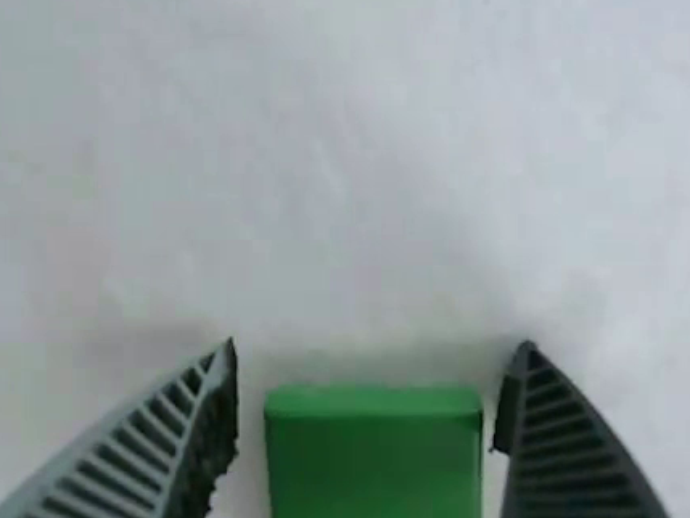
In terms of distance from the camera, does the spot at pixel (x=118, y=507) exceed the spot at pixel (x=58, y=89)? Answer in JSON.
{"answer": false}
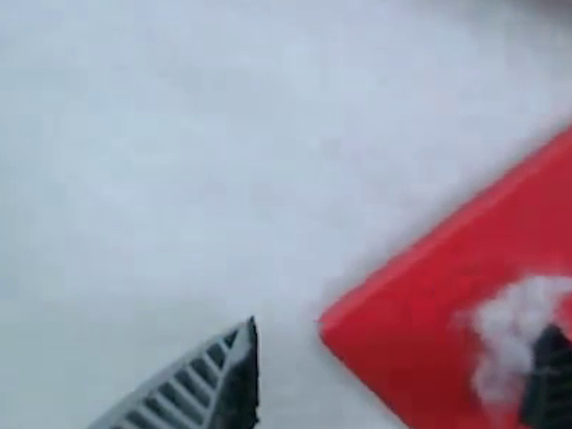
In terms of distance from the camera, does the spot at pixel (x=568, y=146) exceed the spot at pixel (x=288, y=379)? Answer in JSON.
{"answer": false}
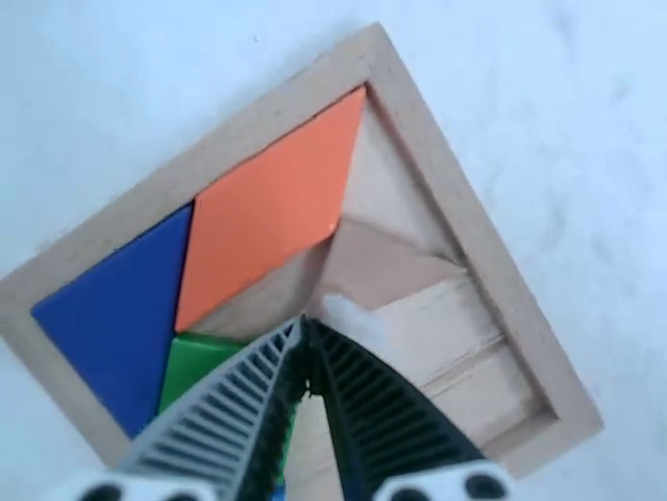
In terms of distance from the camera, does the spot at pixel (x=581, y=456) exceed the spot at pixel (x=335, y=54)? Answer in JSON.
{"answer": true}
